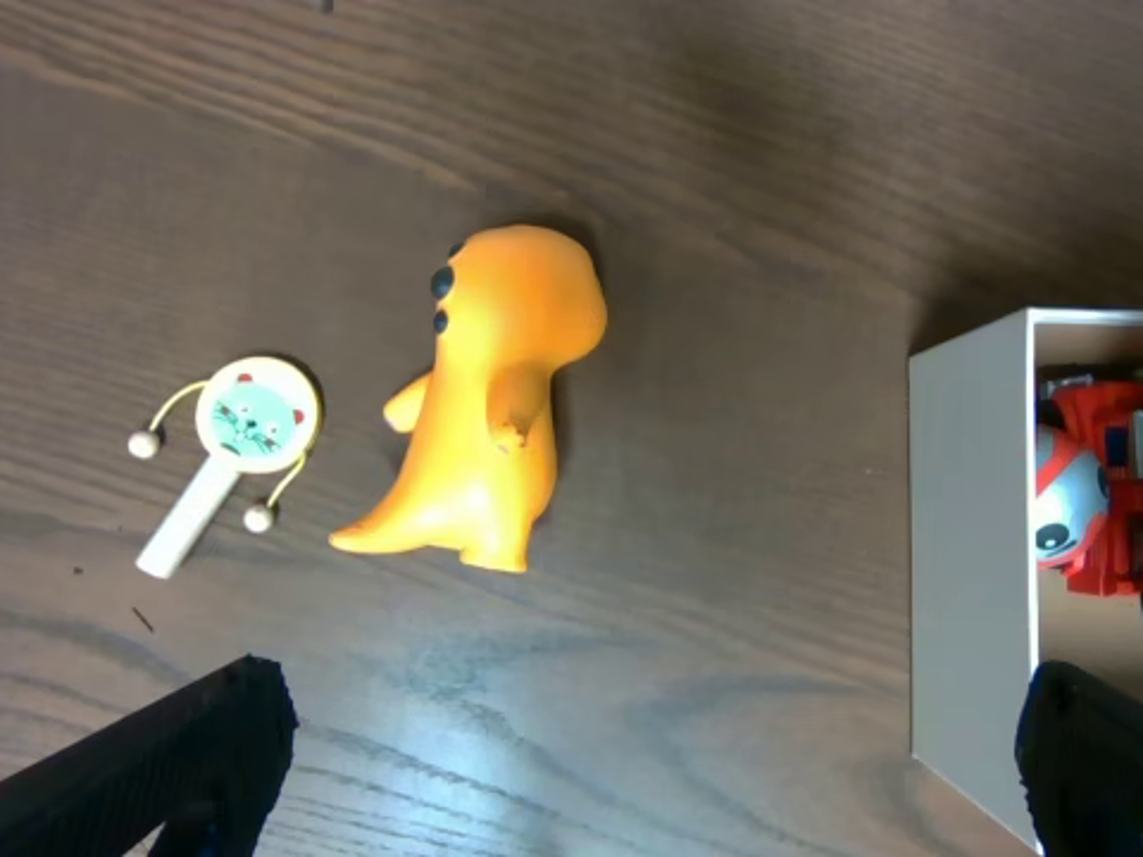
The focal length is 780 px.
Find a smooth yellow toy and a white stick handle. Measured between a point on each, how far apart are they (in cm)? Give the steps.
Smooth yellow toy: pixel (520, 320), depth ≈ 29.4 cm
White stick handle: pixel (213, 484), depth ≈ 32.7 cm
Gap in the image plane ≈ 15.1 cm
Depth gap = 32.7 − 29.4 = 3.3 cm
Distance = √(gap in the image plane² + depth gap²) = √(15.1² + 3.3²) = 15.5 cm
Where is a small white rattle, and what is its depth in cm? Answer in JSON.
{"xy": [260, 401], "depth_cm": 33.3}
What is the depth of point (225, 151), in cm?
34.8
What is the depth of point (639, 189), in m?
0.36
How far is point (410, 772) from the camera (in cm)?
33.4
